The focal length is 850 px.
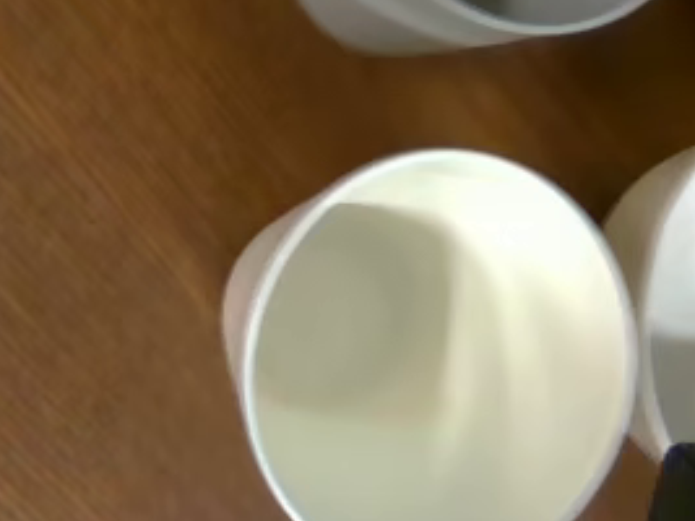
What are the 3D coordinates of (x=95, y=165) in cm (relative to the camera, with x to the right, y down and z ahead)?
(-6.6, -2.5, 21.4)

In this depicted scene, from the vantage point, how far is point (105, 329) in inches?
8.57

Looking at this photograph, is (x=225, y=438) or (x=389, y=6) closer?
(x=389, y=6)

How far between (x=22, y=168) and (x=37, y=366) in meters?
0.051

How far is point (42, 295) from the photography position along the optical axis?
212 millimetres

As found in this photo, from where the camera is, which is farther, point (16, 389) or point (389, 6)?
point (16, 389)

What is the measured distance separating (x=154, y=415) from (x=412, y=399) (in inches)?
2.65

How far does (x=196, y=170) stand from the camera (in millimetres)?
222

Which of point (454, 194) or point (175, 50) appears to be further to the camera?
point (175, 50)

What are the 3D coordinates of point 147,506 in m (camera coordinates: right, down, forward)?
(-0.053, 0.064, 0.223)

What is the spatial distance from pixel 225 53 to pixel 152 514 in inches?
4.85

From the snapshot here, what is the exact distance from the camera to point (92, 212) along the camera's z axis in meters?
0.215

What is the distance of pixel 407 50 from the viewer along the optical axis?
8.59 inches

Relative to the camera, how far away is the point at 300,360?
23.0 centimetres

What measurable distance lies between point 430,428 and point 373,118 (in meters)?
0.085

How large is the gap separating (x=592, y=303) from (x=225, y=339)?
0.322 feet

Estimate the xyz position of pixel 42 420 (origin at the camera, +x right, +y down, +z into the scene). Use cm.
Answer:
(-7.8, 4.1, 21.4)

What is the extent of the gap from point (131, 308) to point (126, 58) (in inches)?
2.58

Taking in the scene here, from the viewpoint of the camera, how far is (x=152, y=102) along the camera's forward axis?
0.218 meters

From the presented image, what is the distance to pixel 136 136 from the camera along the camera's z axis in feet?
0.712

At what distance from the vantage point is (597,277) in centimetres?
16.5
